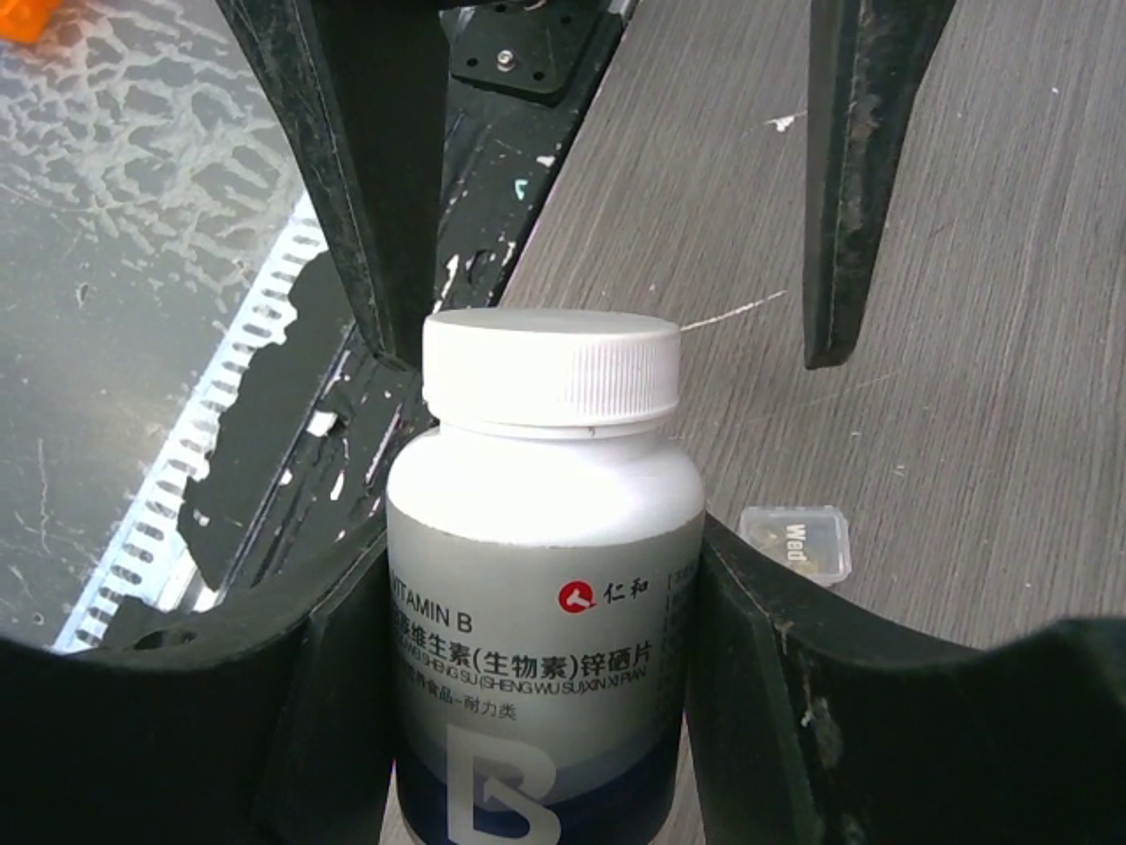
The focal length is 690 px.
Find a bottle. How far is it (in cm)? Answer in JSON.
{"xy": [546, 511], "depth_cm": 9.1}
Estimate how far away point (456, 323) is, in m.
0.099
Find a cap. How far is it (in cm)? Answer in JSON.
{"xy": [541, 368], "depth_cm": 9.2}
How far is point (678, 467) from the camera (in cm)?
10.3
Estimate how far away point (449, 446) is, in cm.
9.9
